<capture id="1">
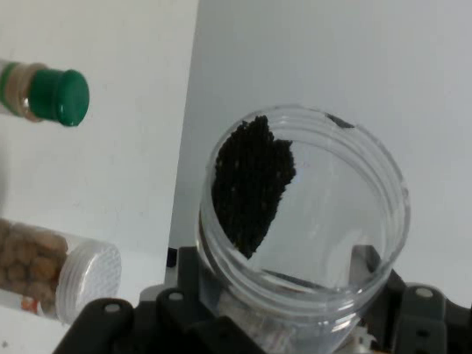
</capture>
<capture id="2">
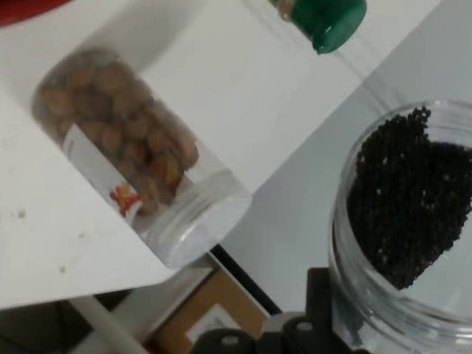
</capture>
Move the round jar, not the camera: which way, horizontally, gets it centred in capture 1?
Right.
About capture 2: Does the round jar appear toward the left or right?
Left.
